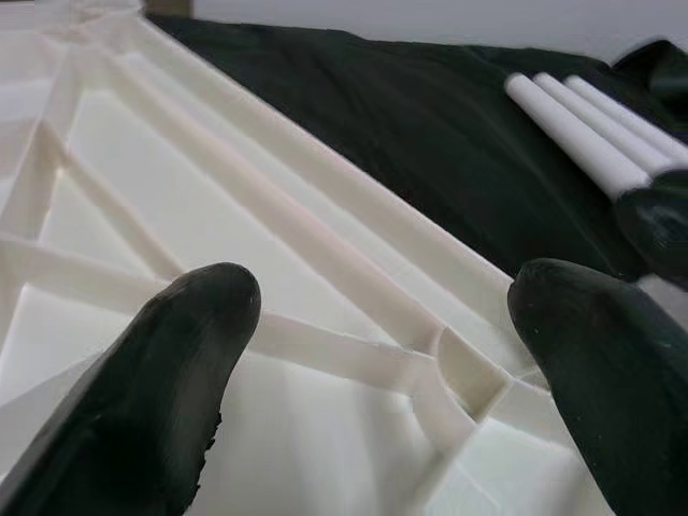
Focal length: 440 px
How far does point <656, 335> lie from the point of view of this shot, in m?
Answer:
Around 0.063 meters.
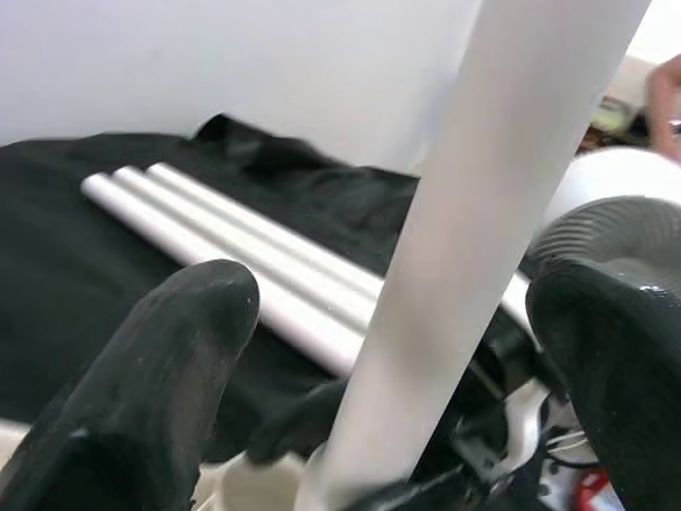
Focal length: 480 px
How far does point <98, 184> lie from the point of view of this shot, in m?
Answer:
Around 0.530 meters.
